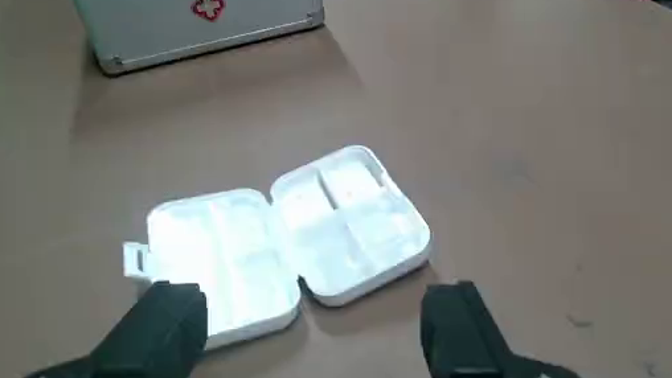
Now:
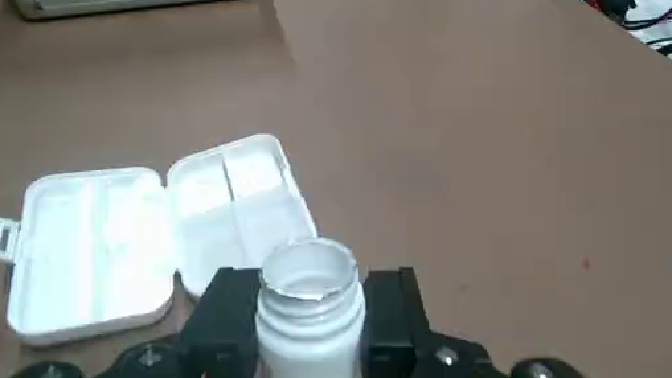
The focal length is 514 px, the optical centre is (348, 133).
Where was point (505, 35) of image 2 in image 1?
[561, 32]
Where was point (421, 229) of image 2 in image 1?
[522, 217]
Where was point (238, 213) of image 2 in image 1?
[347, 219]
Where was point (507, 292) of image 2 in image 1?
[623, 266]
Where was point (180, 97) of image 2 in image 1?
[263, 125]
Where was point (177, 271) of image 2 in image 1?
[300, 276]
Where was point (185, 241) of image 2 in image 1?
[301, 249]
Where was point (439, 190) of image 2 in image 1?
[532, 180]
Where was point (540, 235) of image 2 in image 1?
[643, 211]
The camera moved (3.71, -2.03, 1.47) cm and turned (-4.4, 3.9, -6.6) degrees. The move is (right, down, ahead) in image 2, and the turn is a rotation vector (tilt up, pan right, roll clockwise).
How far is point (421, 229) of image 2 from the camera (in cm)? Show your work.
In image 1: (522, 217)
Lens distortion: small
Without the rotation = (522, 217) rotated by (4.4, -3.9, 6.6) degrees = (474, 193)
Parallax in x = 474 - 421 = 53 px
Pixels from centre = 474 - 348 = 126 px
Depth = (focal length · move right - pixels from centre · move ahead) / parallax = (514 · 3.71 - 126 · 1.47) / 53 = (1906.94 - 185.22) / 53 = 1721.72 / 53 = 32.5 cm
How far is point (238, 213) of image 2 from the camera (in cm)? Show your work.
In image 1: (347, 219)
Lens distortion: small
Without the rotation = (347, 219) rotated by (4.4, -3.9, 6.6) degrees = (305, 176)
Parallax in x = 305 - 238 = 67 px
Pixels from centre = 305 - 348 = -43 px
Depth = (focal length · move right - pixels from centre · move ahead) / parallax = (514 · 3.71 - (-43) · 1.47) / 67 = (1906.94 - (-63.21)) / 67 = 1970.15 / 67 = 29.4 cm
